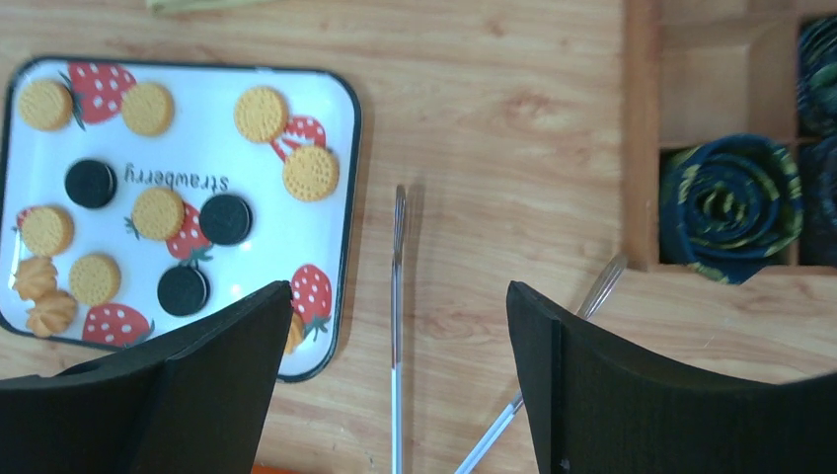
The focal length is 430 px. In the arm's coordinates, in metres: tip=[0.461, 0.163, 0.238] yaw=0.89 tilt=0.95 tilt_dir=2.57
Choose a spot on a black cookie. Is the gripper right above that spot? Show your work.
Black cookie: pixel (91, 177)
Spot straight below the gripper: (446, 277)
Gap right in the picture ≈ -0.330 m
Gap up in the picture ≈ 0.092 m
Picture right, in the arm's axes = (cos(yaw), sin(yaw)) = (cos(0.89), sin(0.89)) = (0.629, 0.777)
Picture up, in the arm's axes = (-sin(yaw), cos(yaw)) = (-0.777, 0.629)
Move = gap right × picture right + gap up × picture up = -0.330 × (0.629, 0.777) + 0.092 × (-0.777, 0.629) = (-0.279, -0.199) m
Target = tip + move = (0.461, 0.163) + (-0.279, -0.199) = (0.182, -0.036) m
Length of the move = √((-0.279)² + (-0.199)²) = 0.343 m
Lined up (within 0.02 m)? 0.343 ≥ 0.02, so no
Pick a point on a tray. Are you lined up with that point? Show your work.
Tray: pixel (198, 160)
Spot straight below the gripper: (446, 277)
Gap right in the picture ≈ -0.224 m
Gap up in the picture ≈ 0.105 m
Picture right, in the arm's axes = (cos(yaw), sin(yaw)) = (cos(0.89), sin(0.89)) = (0.629, 0.777)
Picture up, in the arm's axes = (-sin(yaw), cos(yaw)) = (-0.777, 0.629)
Move = gap right × picture right + gap up × picture up = -0.224 × (0.629, 0.777) + 0.105 × (-0.777, 0.629) = (-0.222, -0.108) m
Target = tip + move = (0.461, 0.163) + (-0.222, -0.108) = (0.239, 0.055) m
Length of the move = √((-0.222)² + (-0.108)²) = 0.247 m
Lined up (within 0.02 m)? 0.247 ≥ 0.02, so no
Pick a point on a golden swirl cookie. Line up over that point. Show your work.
Golden swirl cookie: pixel (36, 274)
Spot straight below the gripper: (446, 277)
Gap right in the picture ≈ -0.396 m
Gap up in the picture ≈ 0.001 m
Picture right, in the arm's axes = (cos(yaw), sin(yaw)) = (cos(0.89), sin(0.89)) = (0.629, 0.777)
Picture up, in the arm's axes = (-sin(yaw), cos(yaw)) = (-0.777, 0.629)
Move = gap right × picture right + gap up × picture up = -0.396 × (0.629, 0.777) + 0.001 × (-0.777, 0.629) = (-0.250, -0.307) m
Target = tip + move = (0.461, 0.163) + (-0.250, -0.307) = (0.211, -0.144) m
Length of the move = √((-0.250)² + (-0.307)²) = 0.396 m
Lined up already (within 0.02 m)? 0.396 ≥ 0.02, so no
